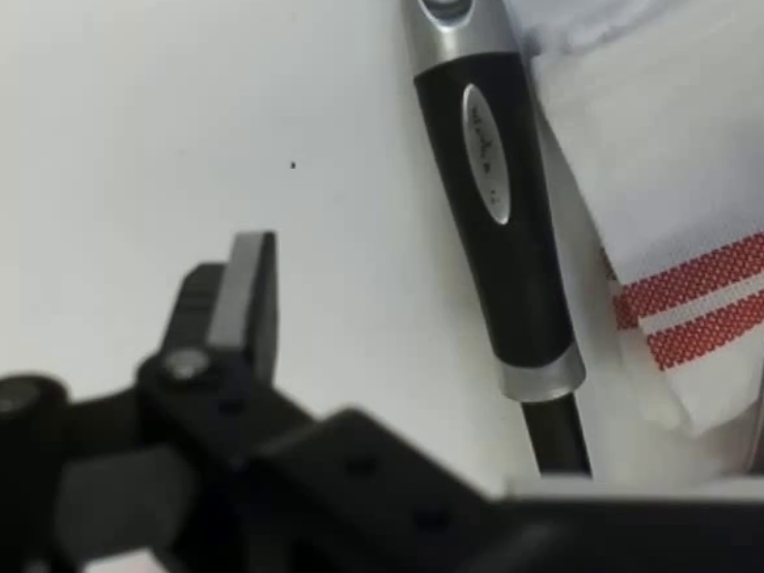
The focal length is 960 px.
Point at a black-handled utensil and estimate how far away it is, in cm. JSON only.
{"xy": [467, 55], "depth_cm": 25.1}
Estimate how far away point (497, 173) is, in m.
0.255
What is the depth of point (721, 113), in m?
0.247
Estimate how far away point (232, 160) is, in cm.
29.0
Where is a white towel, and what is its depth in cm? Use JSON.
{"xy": [741, 81], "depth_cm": 24.4}
